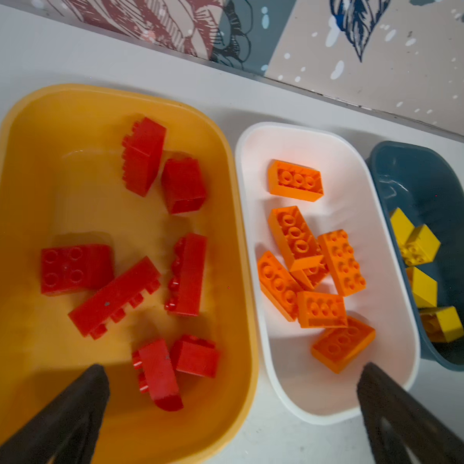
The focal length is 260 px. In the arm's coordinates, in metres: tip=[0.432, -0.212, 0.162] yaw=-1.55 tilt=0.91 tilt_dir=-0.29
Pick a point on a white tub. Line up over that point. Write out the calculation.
White tub: at (316, 393)
Where the gripper would land: (172, 358)
Offset right in the picture ≈ 0.130 m
Offset up in the picture ≈ -0.030 m
Picture right, in the arm's axes = (cos(yaw), sin(yaw)) = (cos(-1.55), sin(-1.55)) = (0.021, -1.000)
Picture up, in the arm's axes = (-sin(yaw), cos(yaw)) = (1.000, 0.021)
Move = offset right × picture right + offset up × picture up = 0.130 × (0.021, -1.000) + (-0.030) × (1.000, 0.021) = (-0.027, -0.131) m
Target = tip + move = (0.432, -0.212) + (-0.027, -0.131) = (0.405, -0.343) m
Distance to move = √((-0.027)² + (-0.131)²) = 0.134 m
Lined up before the move (within 0.02 m)? 0.134 ≥ 0.02, so no
